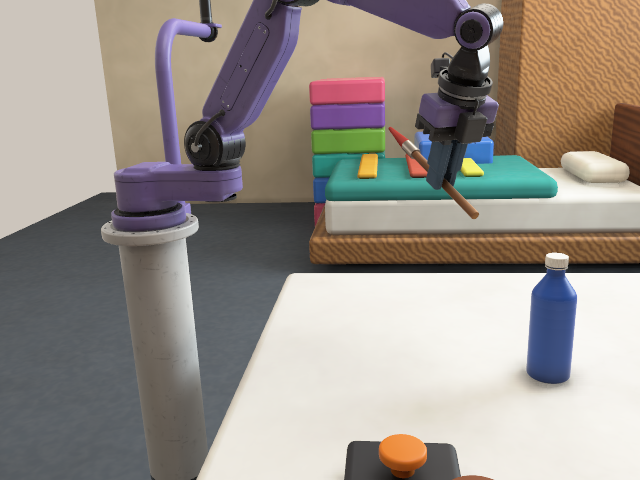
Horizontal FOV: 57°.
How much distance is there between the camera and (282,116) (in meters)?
5.427

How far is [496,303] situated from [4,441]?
1.820m

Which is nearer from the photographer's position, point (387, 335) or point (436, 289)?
point (387, 335)

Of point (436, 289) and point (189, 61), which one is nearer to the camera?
point (436, 289)

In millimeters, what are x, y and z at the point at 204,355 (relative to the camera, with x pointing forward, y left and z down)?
(2684, 522, 522)

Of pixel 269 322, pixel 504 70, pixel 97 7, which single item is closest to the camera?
pixel 269 322

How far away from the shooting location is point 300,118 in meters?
5.415

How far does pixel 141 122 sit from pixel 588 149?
12.730 ft

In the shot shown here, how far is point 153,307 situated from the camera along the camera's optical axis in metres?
1.034

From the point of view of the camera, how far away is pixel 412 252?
3592 mm

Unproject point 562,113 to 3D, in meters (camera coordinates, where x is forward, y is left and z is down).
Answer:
(4.387, -1.793, -0.935)

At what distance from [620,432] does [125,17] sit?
5.487 m

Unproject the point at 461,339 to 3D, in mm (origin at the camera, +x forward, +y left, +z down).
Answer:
(1080, -258, 181)

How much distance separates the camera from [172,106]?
121.2 cm

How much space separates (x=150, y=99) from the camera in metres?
5.505

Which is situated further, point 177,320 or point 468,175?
point 468,175

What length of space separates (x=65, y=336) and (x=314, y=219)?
2.469 m

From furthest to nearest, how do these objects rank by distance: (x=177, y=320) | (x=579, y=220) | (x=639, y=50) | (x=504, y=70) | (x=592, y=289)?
(x=504, y=70)
(x=639, y=50)
(x=579, y=220)
(x=592, y=289)
(x=177, y=320)

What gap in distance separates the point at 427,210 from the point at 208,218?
2276 millimetres

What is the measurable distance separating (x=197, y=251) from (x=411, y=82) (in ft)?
8.019

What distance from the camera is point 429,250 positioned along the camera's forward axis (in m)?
3.578

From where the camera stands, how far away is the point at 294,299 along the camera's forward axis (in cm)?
129.6

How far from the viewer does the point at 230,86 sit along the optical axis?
910mm
